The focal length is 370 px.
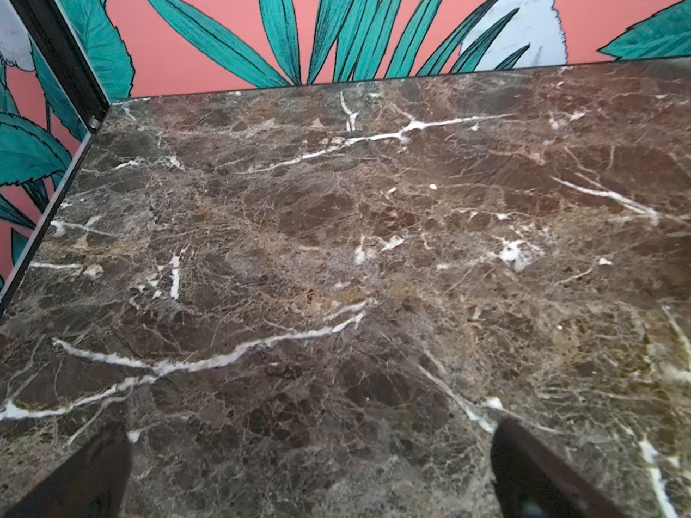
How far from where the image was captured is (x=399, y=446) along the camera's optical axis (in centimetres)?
22.3

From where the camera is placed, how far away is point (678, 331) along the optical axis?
26.4 cm

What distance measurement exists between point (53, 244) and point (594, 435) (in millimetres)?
416

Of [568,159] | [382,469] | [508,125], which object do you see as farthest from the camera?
[508,125]

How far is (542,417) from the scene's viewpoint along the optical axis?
234 millimetres

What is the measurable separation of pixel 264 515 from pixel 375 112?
0.349 m

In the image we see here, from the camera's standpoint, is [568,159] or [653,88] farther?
[653,88]

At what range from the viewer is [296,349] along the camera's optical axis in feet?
0.831

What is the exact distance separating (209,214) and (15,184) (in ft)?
0.718

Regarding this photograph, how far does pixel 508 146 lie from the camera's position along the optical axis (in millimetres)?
367

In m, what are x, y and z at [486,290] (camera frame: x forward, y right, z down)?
(0.279, 0.100, 0.020)

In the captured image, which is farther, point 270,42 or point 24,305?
point 270,42

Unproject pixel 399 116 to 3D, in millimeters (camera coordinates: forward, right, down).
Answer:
(394, 56, -145)

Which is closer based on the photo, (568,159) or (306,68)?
(568,159)

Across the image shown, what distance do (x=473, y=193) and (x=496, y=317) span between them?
0.371 feet

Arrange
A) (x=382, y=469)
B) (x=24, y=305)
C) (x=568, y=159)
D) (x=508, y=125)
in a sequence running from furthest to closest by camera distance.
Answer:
1. (x=508, y=125)
2. (x=568, y=159)
3. (x=24, y=305)
4. (x=382, y=469)

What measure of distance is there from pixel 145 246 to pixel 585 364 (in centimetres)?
33.2

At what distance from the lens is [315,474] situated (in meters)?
0.213

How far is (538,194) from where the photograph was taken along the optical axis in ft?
1.089

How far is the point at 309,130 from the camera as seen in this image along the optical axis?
0.383 m

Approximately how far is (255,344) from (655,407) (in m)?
0.243

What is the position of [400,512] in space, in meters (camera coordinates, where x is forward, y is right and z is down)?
(0.206, 0.027, 0.124)

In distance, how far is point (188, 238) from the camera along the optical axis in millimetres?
305
